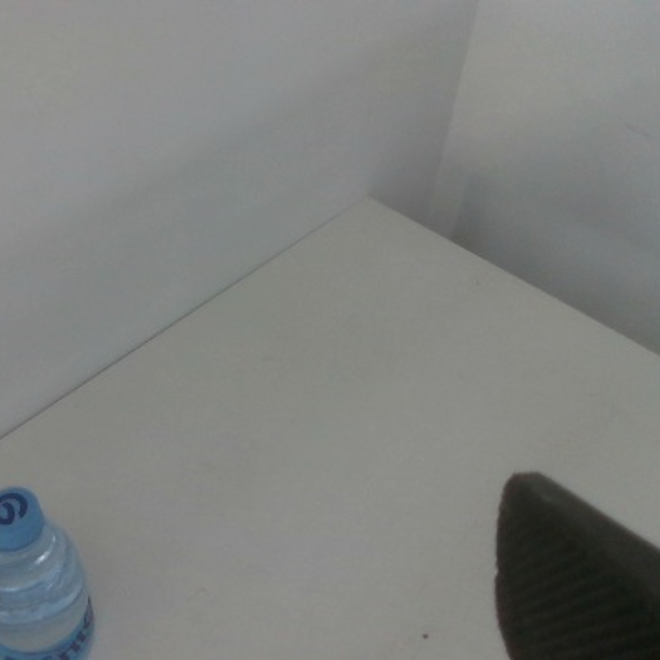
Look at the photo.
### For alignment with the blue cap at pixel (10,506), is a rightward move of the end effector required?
Nope

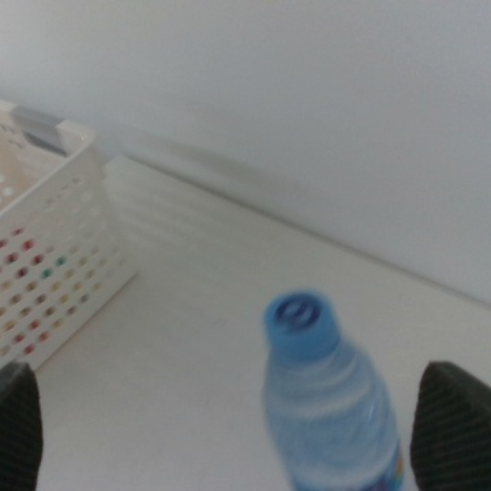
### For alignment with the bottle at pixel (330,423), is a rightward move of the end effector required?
Yep

